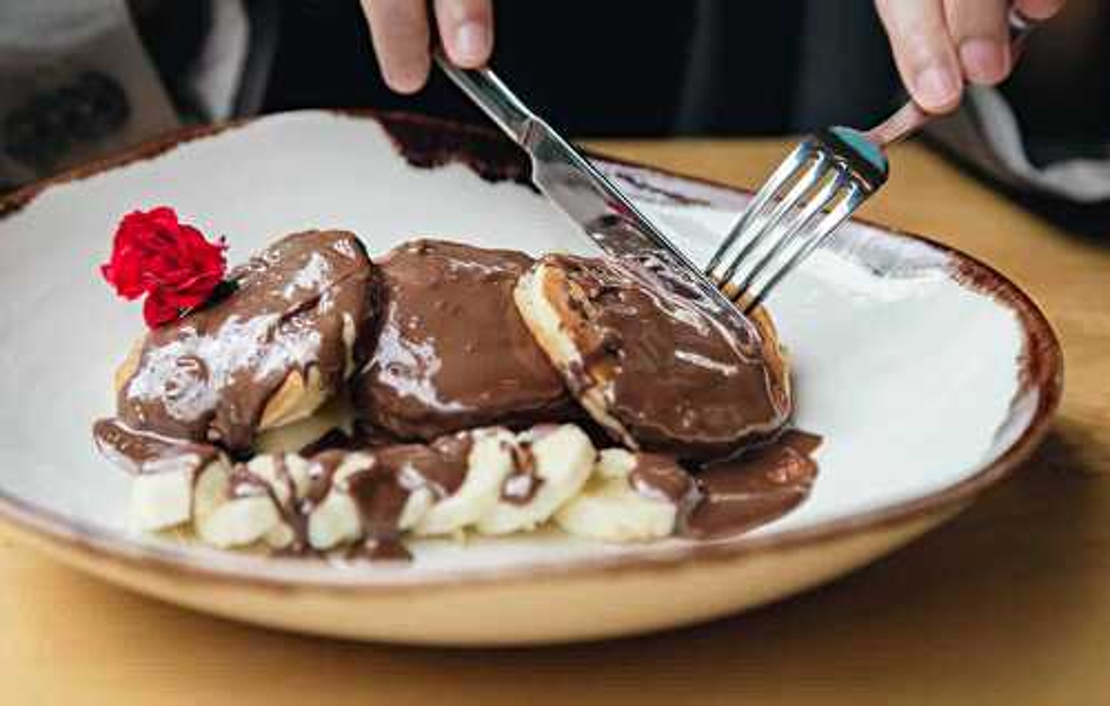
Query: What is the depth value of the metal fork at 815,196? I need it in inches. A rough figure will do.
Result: Estimated at 26 inches.
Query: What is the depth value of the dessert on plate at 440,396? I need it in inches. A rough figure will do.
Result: Estimated at 24 inches.
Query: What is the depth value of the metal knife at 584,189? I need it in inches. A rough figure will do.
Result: Estimated at 26 inches.
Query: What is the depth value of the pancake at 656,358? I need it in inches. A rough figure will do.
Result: Estimated at 24 inches.
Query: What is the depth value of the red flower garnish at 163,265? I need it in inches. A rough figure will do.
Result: Estimated at 25 inches.
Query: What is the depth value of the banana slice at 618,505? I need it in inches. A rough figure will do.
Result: Estimated at 22 inches.
